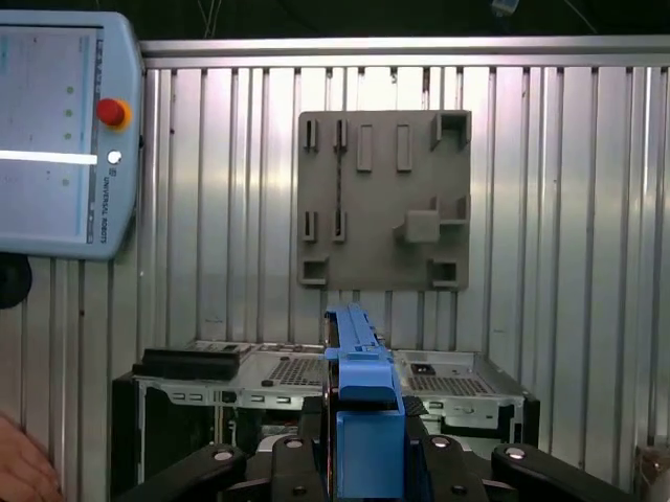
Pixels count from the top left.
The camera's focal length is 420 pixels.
<question>How far is pixel x=148, y=202 from where the picture was taken?
1) 13.0 cm 2) 53.4 cm 3) 108.0 cm 4) 26.4 cm</question>
<answer>2</answer>
<question>Quick one: depth of pixel x=424, y=48?
1) 24.7 cm 2) 50.7 cm</question>
<answer>2</answer>
<question>What's the depth to pixel x=529, y=188?
1) 11.7 cm 2) 50.1 cm 3) 24.2 cm 4) 5.6 cm</question>
<answer>2</answer>
<question>Where along the depth axis is pixel x=341, y=339, counting from the camera?
1) 8.9 cm 2) 16.9 cm 3) 32.1 cm</question>
<answer>2</answer>
